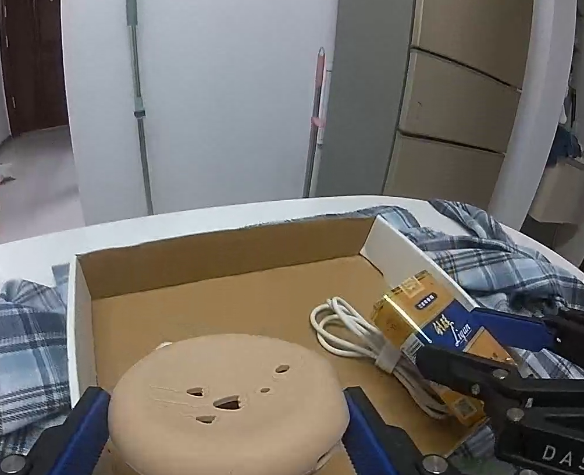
Of the surface at <109, 105> and the surface at <473, 332>, the one in front from the camera's view is the surface at <473, 332>.
Looking through the camera, the surface at <351, 191> is about 1243 millimetres away.
The surface at <143, 364> has a depth from the camera of 109 millimetres.
Between the surface at <3, 41> and the surface at <365, 145>, the one lying at greater depth is the surface at <3, 41>.
The depth of the surface at <271, 180> is 1420 millimetres.
